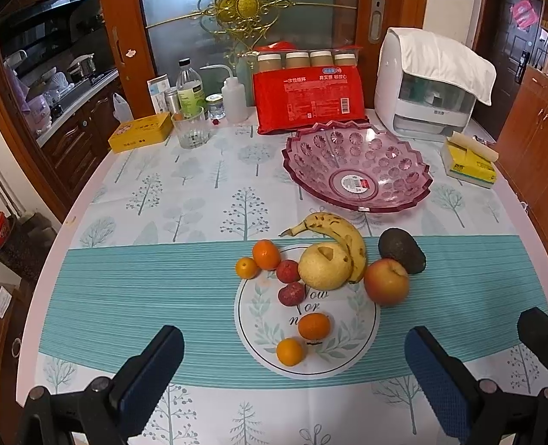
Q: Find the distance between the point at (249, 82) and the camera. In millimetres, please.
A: Around 734 mm
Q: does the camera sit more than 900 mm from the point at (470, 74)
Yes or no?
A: No
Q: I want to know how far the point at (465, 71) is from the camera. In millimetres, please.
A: Around 431 mm
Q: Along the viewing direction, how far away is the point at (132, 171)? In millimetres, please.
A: Around 593 mm
